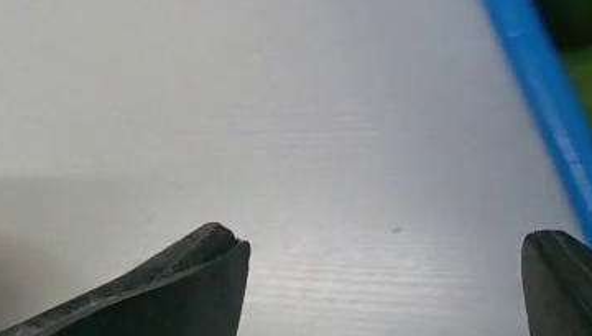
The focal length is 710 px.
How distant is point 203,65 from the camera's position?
0.433 m

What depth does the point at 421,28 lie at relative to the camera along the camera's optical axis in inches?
15.97

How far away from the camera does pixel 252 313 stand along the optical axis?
395 mm

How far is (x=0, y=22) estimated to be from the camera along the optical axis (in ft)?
1.549

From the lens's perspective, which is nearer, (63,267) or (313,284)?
(313,284)

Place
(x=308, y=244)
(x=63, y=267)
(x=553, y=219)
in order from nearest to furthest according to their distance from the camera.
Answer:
1. (x=553, y=219)
2. (x=308, y=244)
3. (x=63, y=267)

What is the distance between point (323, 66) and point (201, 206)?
10.6 centimetres

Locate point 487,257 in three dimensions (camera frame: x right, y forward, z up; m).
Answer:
(0.103, 0.370, -0.048)

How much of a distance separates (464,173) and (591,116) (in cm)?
8.8

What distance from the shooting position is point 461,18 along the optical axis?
1.316 ft

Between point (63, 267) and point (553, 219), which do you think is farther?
point (63, 267)

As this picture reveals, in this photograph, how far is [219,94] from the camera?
1.399ft

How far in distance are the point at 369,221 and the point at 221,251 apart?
10.29 inches

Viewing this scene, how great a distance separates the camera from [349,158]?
40.0cm

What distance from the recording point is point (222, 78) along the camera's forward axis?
0.428 metres

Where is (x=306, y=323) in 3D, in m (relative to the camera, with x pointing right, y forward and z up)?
(0.007, 0.386, -0.083)

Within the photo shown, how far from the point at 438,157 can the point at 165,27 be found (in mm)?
185

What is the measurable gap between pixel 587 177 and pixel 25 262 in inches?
12.73

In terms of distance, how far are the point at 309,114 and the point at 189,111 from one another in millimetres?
72

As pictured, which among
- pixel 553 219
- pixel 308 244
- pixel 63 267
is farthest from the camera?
pixel 63 267

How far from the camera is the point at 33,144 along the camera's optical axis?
0.448 m

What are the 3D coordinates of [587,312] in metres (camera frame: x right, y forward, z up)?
(0.041, 0.097, -0.020)

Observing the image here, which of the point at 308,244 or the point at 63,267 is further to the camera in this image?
the point at 63,267
